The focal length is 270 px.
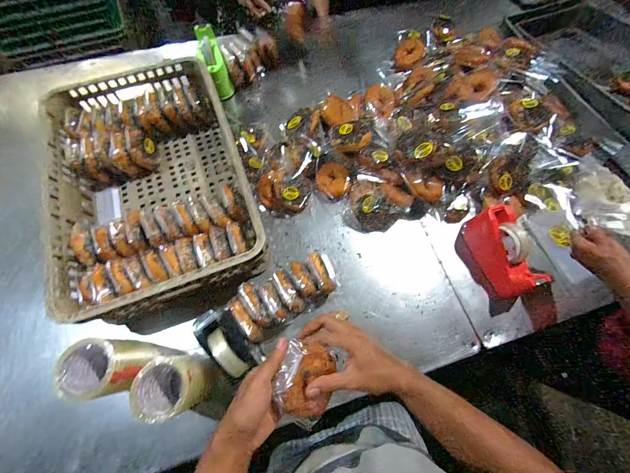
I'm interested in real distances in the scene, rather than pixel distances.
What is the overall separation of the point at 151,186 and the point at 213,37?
1.598 feet

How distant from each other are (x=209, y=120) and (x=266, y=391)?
29.11 inches

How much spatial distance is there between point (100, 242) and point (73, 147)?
0.273 m

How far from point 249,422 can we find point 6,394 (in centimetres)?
63.4

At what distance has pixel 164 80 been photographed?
75.1cm

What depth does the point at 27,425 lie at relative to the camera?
1.833ft

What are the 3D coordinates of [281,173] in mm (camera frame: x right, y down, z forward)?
(-87, -163, 695)

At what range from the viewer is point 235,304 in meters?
0.562

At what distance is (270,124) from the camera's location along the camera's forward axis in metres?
0.802

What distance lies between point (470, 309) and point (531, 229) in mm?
277

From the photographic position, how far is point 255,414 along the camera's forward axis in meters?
0.328

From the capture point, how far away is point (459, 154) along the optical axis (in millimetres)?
651

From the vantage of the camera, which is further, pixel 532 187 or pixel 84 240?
pixel 532 187

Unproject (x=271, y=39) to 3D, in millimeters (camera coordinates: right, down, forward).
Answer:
(-138, -623, 855)

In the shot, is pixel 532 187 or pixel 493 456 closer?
pixel 493 456

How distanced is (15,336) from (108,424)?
298mm

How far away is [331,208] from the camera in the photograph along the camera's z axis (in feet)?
2.375

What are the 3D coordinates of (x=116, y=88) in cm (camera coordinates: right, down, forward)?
(-53.8, -40.3, 73.1)

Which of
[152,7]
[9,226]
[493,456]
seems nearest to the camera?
[493,456]

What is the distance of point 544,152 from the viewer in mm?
713

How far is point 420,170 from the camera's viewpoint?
66.1 centimetres

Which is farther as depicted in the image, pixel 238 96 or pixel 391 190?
pixel 238 96

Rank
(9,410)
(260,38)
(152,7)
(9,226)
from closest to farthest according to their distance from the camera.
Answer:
(9,410) < (9,226) < (260,38) < (152,7)
